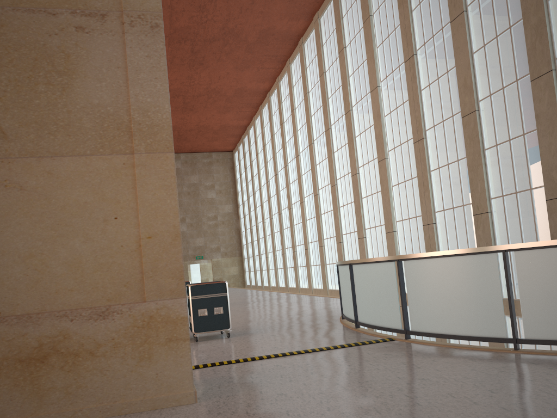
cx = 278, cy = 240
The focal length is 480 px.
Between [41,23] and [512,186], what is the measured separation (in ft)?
45.2

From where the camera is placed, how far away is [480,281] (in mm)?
8402

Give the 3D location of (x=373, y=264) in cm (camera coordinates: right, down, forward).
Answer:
(217, 55, 1102)

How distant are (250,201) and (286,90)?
61.8 ft

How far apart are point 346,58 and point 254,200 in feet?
88.3

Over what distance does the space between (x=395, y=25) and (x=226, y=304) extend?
15.4 m

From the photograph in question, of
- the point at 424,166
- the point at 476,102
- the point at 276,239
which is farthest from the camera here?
the point at 276,239

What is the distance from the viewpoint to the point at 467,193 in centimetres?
1741

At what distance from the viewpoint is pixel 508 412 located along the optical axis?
507 cm

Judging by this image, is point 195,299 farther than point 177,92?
No

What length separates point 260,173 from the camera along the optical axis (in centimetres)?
4853

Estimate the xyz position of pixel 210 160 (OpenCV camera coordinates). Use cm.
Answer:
(-874, -1020, 6161)

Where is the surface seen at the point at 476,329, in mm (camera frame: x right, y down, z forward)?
(3494, 1571, 8505)

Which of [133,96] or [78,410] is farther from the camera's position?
[133,96]

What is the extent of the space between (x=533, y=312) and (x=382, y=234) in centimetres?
1640

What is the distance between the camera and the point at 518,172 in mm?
14961

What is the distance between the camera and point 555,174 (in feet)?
44.0

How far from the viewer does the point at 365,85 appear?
2462cm

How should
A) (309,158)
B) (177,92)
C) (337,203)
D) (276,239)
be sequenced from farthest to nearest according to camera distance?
(276,239)
(177,92)
(309,158)
(337,203)

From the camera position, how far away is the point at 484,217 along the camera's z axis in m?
16.4

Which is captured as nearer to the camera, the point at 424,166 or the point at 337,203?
the point at 424,166

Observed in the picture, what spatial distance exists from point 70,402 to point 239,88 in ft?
125

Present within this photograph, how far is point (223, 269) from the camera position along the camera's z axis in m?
60.9
